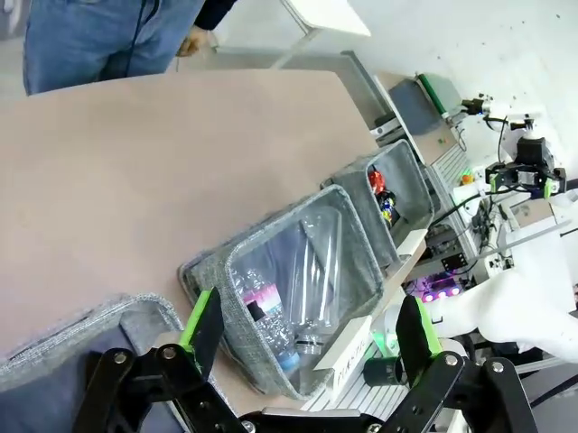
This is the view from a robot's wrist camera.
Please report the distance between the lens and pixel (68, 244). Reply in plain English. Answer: The depth at pixel (68, 244) is 32.6 cm.
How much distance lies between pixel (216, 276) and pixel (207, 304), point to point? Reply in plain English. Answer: Taking depth into account, pixel (216, 276) and pixel (207, 304) are 22.7 cm apart.
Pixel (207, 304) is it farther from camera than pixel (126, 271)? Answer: No.
